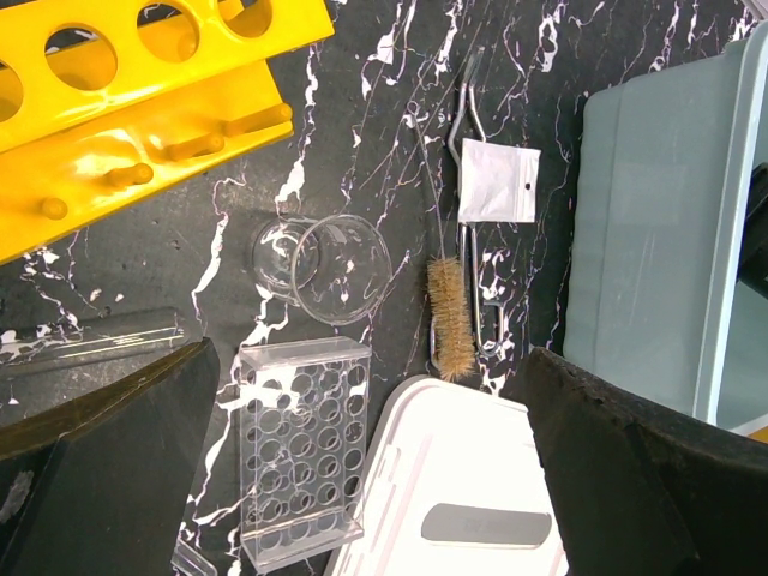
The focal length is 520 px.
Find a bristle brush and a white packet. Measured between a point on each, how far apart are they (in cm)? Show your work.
Bristle brush: pixel (451, 318), depth ≈ 38.2 cm
White packet: pixel (499, 183), depth ≈ 40.0 cm
Offset in the image plane ≈ 11.1 cm
Depth offset = 40.0 - 38.2 = 1.8 cm
Total distance = √(offset in the image plane² + depth offset²) = √(11.1² + 1.8²) = 11.2 cm
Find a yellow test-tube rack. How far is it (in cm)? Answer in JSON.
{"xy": [79, 108], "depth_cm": 17.5}
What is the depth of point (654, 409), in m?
0.095
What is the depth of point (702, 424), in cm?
8.9
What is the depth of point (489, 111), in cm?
39.4
